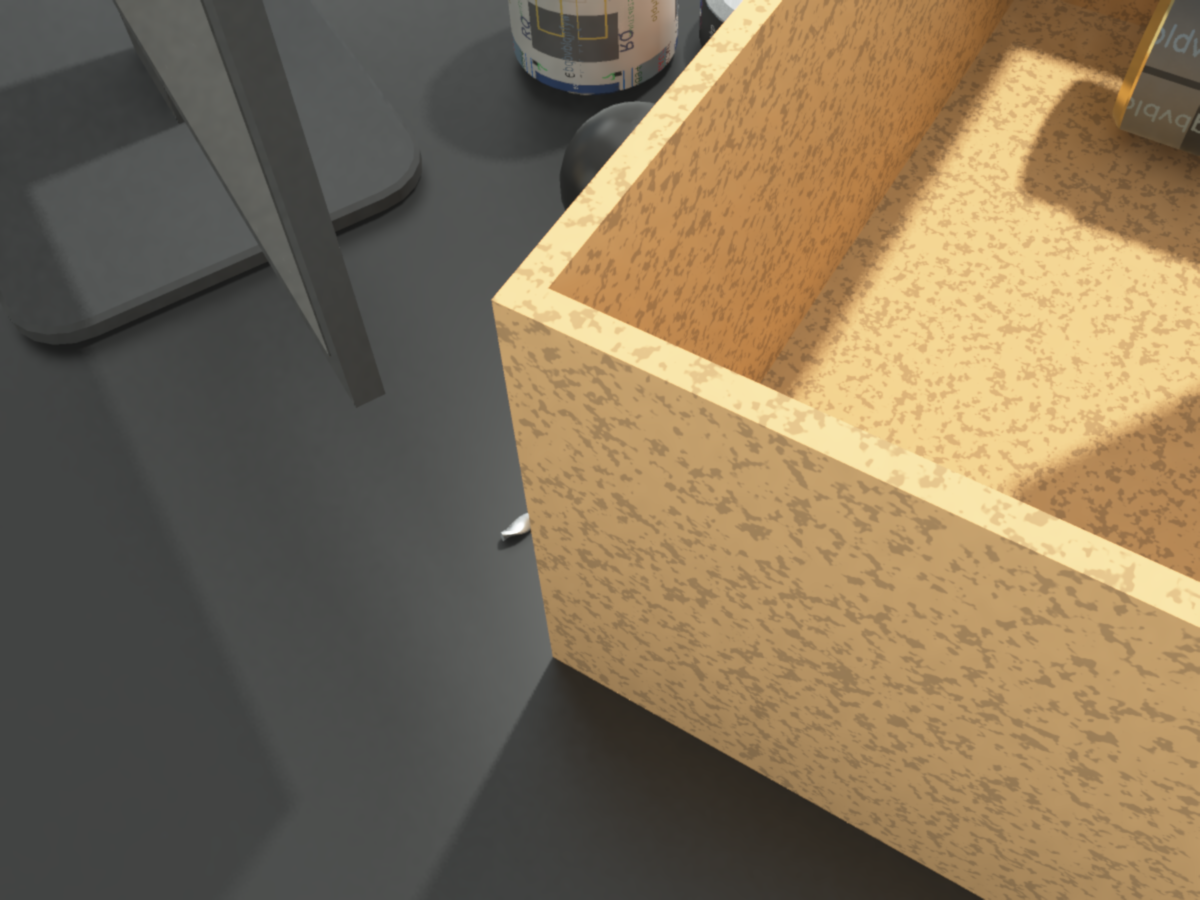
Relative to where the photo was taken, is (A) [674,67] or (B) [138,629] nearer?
(B) [138,629]

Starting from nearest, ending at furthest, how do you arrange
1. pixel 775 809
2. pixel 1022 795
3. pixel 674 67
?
pixel 1022 795 → pixel 775 809 → pixel 674 67

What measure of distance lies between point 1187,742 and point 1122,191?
0.309 metres

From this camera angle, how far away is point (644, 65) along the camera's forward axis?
0.509 m

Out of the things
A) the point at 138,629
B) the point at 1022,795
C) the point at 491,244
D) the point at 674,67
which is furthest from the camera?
the point at 674,67

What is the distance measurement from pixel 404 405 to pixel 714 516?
8.06 inches

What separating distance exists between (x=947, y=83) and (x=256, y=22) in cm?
35.1

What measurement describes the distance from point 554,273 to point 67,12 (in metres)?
0.415

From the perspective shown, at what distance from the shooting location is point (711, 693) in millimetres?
332

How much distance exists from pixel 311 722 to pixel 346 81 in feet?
0.913

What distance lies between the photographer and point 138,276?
46.1 centimetres

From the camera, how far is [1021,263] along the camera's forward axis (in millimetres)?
457

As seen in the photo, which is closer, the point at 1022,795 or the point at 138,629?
the point at 1022,795

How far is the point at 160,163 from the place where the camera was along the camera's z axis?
494 millimetres

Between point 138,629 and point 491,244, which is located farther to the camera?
point 491,244

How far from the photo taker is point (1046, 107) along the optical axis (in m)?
0.502

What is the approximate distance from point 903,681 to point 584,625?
106 millimetres

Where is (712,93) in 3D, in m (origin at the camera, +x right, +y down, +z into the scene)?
(0.025, -0.079, 0.272)

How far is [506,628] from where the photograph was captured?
0.387 meters

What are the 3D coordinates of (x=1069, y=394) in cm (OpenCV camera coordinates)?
(16.2, -1.9, 42.4)

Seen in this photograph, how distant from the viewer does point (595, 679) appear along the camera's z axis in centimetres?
37.6

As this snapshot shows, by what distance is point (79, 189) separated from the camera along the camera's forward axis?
0.488 metres

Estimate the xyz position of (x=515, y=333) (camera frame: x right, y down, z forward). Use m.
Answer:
(-0.017, -0.023, 0.244)
